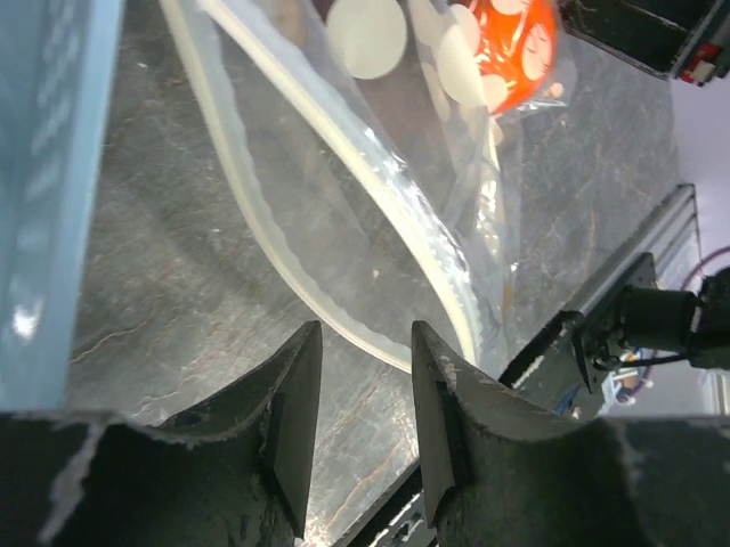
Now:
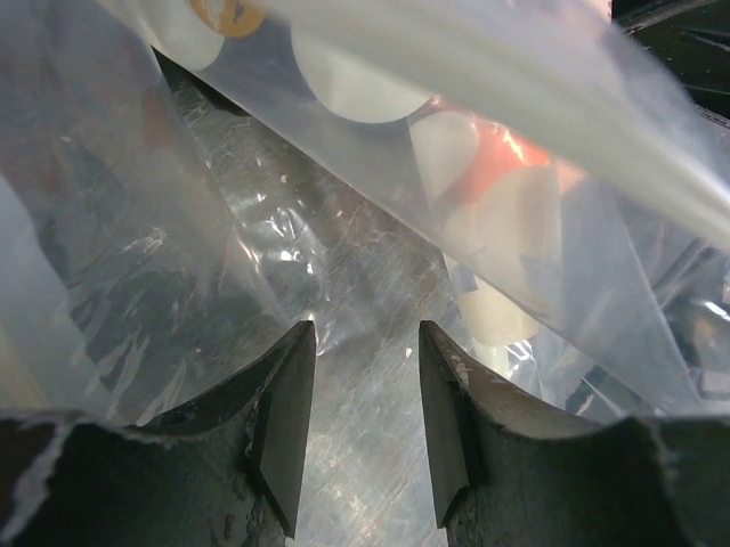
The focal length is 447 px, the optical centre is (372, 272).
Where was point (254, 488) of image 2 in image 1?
on the gripper
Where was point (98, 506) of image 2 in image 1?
on the gripper
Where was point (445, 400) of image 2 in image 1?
on the gripper
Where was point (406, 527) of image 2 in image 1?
[376, 430]
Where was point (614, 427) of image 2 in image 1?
on the gripper
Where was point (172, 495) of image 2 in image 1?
on the gripper
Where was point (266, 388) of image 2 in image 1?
on the gripper
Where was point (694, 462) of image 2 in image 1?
on the gripper
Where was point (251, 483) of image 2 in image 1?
on the gripper
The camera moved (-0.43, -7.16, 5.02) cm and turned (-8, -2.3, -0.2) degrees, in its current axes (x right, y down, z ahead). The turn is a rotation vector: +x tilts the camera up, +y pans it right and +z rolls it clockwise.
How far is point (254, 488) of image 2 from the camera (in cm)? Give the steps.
Same point in image 1: it moves with the camera, so can't triangulate
Estimated depth ≈ 7.1 cm
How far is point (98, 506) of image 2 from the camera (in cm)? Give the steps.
Same point in image 1: it moves with the camera, so can't triangulate
Estimated depth ≈ 3.7 cm
